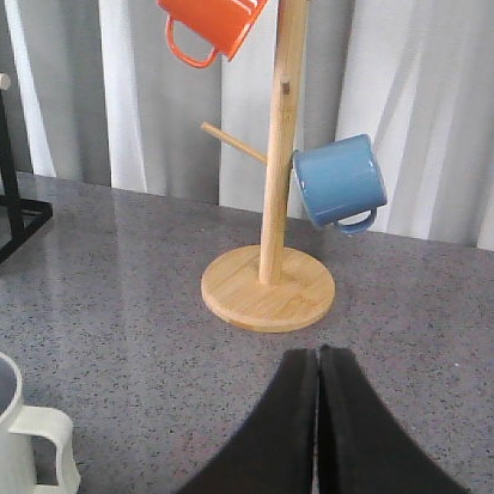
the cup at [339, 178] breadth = 0.069 m
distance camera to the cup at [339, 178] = 0.491 m
